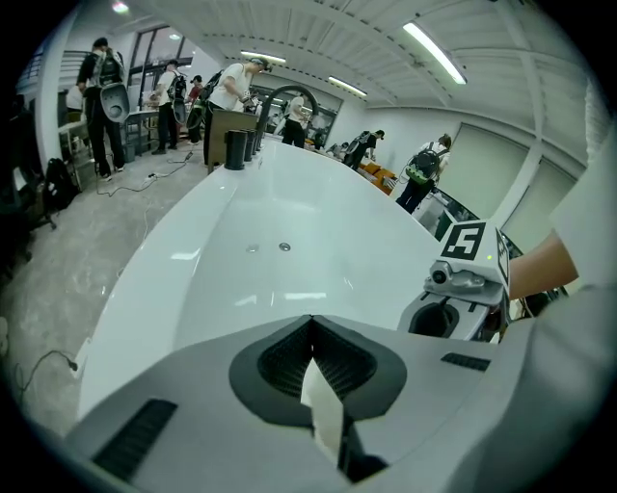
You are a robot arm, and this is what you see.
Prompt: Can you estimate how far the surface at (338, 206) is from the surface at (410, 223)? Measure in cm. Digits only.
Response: 56.9

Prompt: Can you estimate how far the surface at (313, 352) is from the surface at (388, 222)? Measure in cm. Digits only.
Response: 70.1

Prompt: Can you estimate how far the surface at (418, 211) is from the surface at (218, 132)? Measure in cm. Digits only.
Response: 315.8

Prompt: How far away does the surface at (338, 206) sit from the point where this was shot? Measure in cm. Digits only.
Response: 104.4

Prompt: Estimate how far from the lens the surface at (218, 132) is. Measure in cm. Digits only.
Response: 110.2

